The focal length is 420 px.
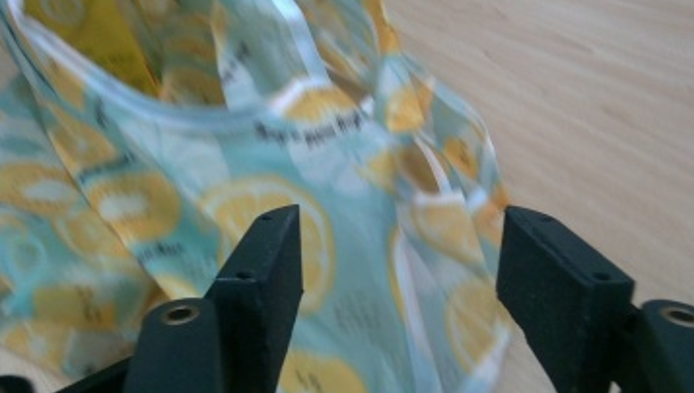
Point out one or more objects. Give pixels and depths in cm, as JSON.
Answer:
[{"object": "bag", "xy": [245, 201], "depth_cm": 14.7}]

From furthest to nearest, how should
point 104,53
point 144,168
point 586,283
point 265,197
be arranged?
point 104,53 → point 144,168 → point 265,197 → point 586,283

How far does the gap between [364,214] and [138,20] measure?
0.159 metres

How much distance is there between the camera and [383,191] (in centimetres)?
14.9

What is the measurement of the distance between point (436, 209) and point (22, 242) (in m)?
0.172

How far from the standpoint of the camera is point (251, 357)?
0.073 metres

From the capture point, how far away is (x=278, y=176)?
5.72 inches

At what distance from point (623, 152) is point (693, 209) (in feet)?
0.149

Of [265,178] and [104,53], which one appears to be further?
[104,53]

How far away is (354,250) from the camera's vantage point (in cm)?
14.4

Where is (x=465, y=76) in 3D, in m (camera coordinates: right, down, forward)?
(0.081, -0.081, 0.287)

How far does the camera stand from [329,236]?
142 mm

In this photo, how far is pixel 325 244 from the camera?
0.460ft

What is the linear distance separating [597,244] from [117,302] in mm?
217

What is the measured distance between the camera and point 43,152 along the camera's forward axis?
0.680ft

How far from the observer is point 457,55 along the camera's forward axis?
304 mm

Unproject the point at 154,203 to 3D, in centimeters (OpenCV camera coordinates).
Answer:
(-7.7, 0.3, 17.3)

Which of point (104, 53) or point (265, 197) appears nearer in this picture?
point (265, 197)
